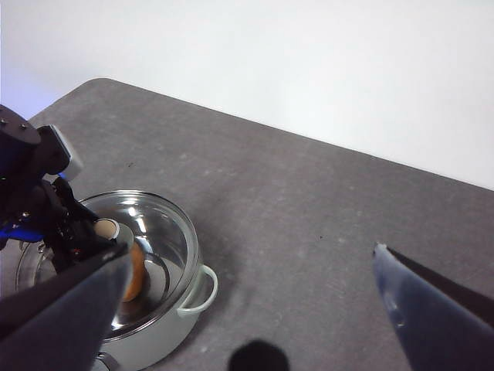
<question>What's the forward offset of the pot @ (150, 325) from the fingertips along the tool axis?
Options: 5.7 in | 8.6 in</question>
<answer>8.6 in</answer>
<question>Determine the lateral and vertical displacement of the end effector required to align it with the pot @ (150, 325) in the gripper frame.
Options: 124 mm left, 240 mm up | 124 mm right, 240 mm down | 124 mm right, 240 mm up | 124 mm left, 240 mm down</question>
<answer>124 mm left, 240 mm down</answer>
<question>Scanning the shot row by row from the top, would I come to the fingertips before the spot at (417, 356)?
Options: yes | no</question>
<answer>yes</answer>
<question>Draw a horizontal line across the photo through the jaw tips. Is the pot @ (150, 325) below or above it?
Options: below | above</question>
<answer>below</answer>
